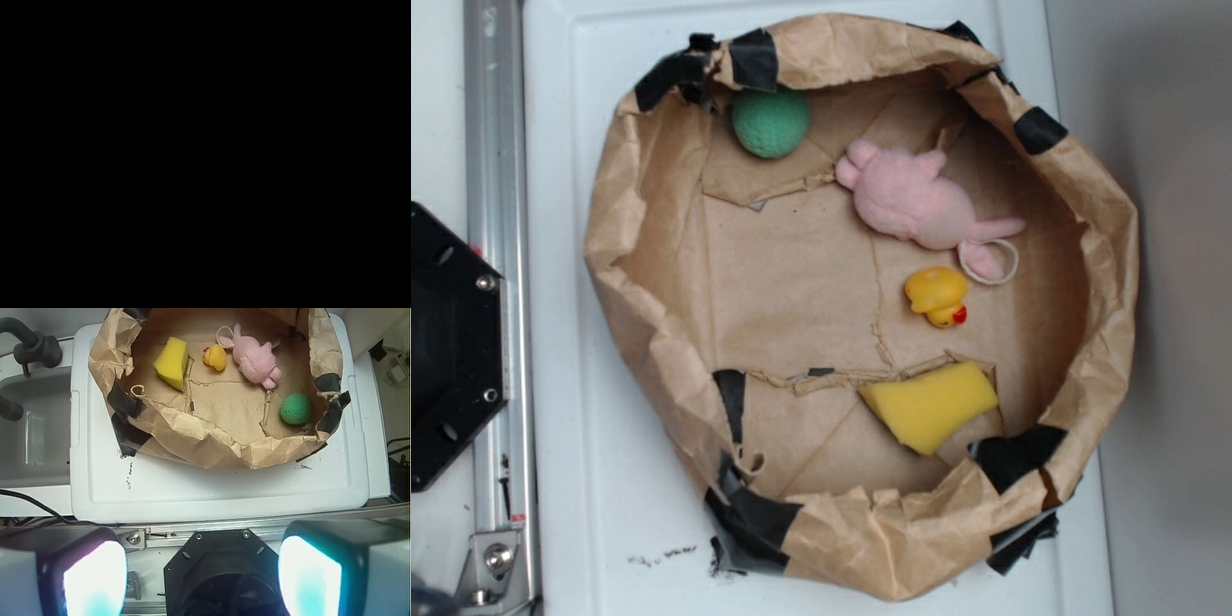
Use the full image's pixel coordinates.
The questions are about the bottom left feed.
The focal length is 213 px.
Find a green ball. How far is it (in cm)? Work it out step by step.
Location: (295, 408)
Endpoints: (279, 408), (312, 408)
Size in pixels = 312 - 279 = 33 px
True size: about 4.0 cm
Depth = focal length * true size / size in pixels = 213 * 4.0 / 33 = 25.8 cm
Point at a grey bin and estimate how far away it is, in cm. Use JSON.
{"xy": [33, 435], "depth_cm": 31.0}
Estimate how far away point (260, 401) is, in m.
0.301
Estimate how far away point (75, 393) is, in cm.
30.7
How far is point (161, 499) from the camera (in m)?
0.294
